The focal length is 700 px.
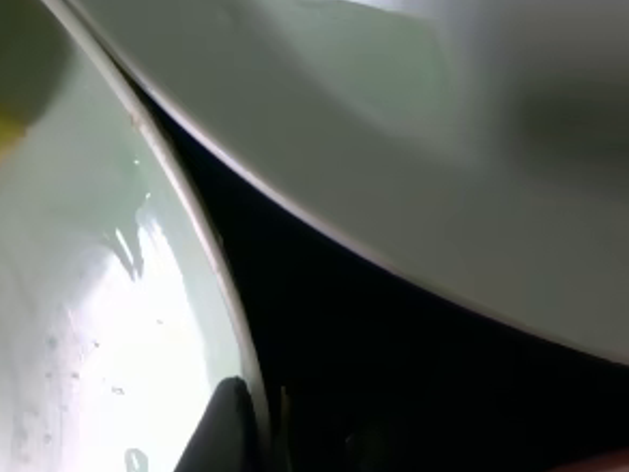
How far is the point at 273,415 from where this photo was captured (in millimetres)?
85

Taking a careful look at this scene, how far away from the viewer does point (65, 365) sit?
0.100 meters

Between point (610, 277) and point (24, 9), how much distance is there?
0.250ft

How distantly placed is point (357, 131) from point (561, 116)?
22 mm

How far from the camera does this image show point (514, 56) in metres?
0.078

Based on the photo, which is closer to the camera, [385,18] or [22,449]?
[385,18]

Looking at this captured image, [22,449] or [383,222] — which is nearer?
[383,222]

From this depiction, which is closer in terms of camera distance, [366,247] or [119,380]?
[366,247]

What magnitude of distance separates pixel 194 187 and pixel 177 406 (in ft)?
0.106

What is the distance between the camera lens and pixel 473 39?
0.078 meters

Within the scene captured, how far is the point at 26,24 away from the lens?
0.084 meters

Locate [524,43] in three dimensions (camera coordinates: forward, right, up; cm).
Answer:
(7.7, 2.3, 2.1)

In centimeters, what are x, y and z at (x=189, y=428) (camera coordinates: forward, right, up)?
(10.0, -1.8, -2.7)

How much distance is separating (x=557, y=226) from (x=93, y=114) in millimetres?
57

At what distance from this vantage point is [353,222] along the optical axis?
0.078m

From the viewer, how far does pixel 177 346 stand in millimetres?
96

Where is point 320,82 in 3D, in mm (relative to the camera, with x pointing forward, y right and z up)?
(80, 1, 18)

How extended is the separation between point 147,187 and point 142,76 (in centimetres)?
1.9

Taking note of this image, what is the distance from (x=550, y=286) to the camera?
0.080 metres

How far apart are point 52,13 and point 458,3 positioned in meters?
0.049

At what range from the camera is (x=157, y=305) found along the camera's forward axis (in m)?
0.094
